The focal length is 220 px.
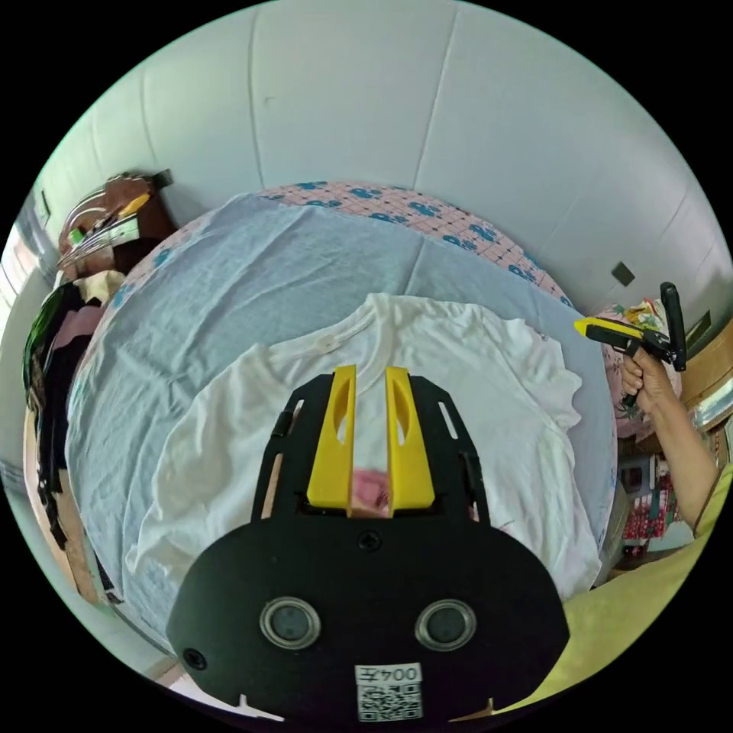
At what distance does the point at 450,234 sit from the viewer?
23.11 inches

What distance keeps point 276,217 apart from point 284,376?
1.777ft

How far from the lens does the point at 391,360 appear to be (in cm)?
37.3

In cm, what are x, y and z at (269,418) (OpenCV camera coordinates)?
(-15.7, 7.1, 31.3)

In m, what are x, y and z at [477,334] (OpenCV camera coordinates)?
(0.232, -0.082, 0.423)

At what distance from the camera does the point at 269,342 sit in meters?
0.368

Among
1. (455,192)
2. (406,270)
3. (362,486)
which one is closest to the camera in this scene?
(362,486)

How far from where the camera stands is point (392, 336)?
0.395 meters

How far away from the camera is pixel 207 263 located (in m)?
0.433

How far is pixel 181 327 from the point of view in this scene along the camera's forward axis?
35.7 cm

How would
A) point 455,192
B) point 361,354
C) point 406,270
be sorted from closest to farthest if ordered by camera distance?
point 361,354 → point 406,270 → point 455,192

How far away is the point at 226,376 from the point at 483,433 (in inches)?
18.25

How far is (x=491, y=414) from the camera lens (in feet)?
1.156

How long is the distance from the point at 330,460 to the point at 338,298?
0.398 metres

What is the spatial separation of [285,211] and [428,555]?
809 millimetres

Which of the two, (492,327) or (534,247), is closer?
(492,327)

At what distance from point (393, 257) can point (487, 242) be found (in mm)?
413

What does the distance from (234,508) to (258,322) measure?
1.092 ft

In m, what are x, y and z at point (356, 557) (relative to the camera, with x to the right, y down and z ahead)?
(-0.003, 0.046, 0.042)

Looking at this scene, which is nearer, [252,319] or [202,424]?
[202,424]

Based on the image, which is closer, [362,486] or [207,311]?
[362,486]

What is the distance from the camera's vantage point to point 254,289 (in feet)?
1.351

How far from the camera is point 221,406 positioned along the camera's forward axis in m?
0.310
